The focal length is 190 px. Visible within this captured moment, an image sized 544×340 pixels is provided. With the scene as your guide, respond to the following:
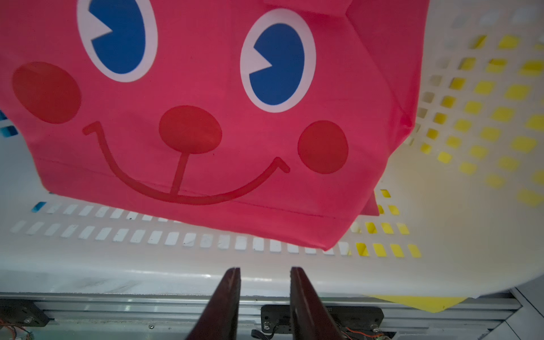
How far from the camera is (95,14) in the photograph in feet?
0.363

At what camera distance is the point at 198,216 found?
133 millimetres

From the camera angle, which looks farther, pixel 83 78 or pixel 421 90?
pixel 421 90

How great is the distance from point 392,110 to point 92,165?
0.222 metres

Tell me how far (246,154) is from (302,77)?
62 mm

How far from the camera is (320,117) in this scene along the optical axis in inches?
5.31

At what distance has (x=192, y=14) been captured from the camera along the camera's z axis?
0.113 metres

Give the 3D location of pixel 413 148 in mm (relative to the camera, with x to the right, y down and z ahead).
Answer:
(131, -17, 168)

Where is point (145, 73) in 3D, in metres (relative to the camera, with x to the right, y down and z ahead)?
(-0.078, -0.059, 0.124)

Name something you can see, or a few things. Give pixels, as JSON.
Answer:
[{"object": "basket", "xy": [442, 265]}]

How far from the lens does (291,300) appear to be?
88 millimetres

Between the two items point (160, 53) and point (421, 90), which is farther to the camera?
point (421, 90)

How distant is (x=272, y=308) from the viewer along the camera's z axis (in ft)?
1.015

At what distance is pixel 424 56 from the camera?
0.138 metres

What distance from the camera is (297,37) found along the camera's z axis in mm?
117

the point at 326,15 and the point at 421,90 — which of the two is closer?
the point at 326,15

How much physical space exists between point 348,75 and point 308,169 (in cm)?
6.5
